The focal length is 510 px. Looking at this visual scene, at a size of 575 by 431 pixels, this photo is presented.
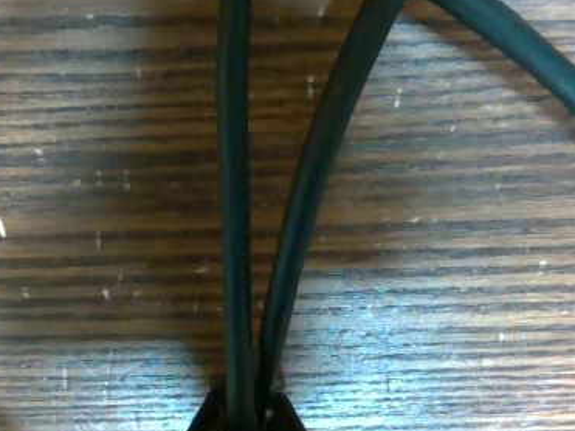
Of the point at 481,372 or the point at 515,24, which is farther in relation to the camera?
the point at 481,372

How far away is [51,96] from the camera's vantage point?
2.83 inches

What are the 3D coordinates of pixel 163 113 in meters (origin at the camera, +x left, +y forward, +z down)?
(0.018, 0.074, -0.015)

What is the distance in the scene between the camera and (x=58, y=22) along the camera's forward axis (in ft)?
0.225

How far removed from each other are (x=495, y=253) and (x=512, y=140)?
0.019 meters

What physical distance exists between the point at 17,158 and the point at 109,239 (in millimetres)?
18

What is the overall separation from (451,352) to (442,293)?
1.3cm

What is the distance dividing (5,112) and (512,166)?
0.253 feet

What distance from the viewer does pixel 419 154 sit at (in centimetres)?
7.9

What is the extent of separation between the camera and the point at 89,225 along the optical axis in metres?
0.079

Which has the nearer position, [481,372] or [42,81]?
[42,81]

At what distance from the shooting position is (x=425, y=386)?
0.309 ft

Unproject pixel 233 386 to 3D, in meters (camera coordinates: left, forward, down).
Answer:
(0.009, 0.084, 0.029)

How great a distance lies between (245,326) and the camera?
0.084 meters

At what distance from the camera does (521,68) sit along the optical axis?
75 mm

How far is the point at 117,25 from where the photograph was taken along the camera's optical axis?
69mm

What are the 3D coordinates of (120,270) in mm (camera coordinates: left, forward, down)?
(28, 82, 9)

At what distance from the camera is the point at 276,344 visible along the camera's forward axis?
0.085 m

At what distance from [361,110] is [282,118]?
0.038 feet

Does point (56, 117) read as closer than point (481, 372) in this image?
Yes
